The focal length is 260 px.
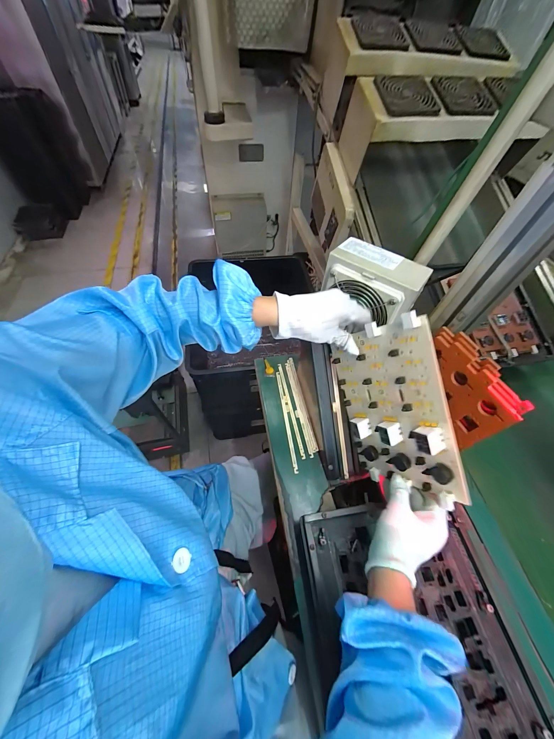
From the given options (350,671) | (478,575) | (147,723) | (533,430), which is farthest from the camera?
(533,430)

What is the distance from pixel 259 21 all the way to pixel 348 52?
469 millimetres

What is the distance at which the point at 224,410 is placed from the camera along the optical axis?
3.430 feet

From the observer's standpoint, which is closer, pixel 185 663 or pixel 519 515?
pixel 185 663

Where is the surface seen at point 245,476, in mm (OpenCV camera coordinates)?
(-76, 254, 627)

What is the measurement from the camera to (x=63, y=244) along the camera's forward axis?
7.084ft

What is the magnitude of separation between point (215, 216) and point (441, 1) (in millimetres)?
1116

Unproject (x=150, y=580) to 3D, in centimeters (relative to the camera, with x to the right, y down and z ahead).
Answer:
(-10.0, 16.6, 20.8)

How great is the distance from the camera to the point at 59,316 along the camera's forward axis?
30.3cm

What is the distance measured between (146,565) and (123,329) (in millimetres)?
238

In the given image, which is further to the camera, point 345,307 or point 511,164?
point 511,164

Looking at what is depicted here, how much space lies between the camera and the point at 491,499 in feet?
1.544

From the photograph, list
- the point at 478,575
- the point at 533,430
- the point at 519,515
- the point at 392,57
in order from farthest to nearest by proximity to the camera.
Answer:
the point at 392,57, the point at 533,430, the point at 519,515, the point at 478,575

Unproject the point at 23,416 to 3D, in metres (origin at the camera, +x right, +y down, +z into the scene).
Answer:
(-0.191, 0.035, 0.198)

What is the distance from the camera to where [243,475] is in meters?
0.630

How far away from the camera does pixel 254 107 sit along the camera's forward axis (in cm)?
119.9

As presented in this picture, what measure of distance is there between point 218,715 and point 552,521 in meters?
0.572

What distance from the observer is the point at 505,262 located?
331 mm

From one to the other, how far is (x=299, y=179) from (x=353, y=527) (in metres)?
1.396

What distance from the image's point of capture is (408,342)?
0.300 m

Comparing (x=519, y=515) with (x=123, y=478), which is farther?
(x=519, y=515)

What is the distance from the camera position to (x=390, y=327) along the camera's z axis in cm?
31.5

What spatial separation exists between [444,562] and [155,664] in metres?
0.366
